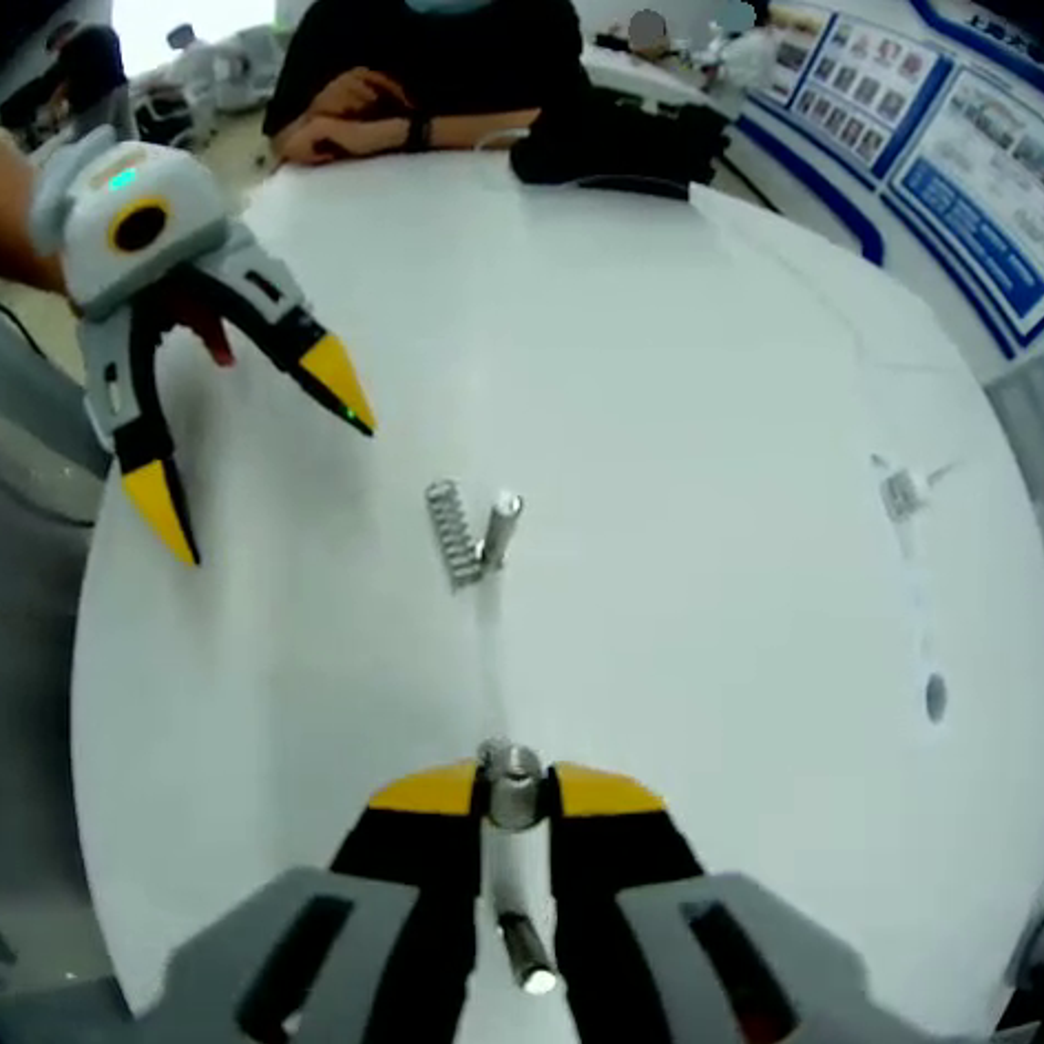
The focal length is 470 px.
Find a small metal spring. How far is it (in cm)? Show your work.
Position in the image: (445, 498)
Edge pixels: (436, 484), (471, 582)
Apparent span = sqrt((471 - 436)^2 + (582 - 484)^2) = 104 px
Real span ≈ 5.2 cm
Depth = focal length * real span / apparent span = 470 * 5.2 / 104 = 23.5 cm
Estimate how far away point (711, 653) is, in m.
0.231
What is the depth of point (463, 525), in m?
0.230
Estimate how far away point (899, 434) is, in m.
0.349
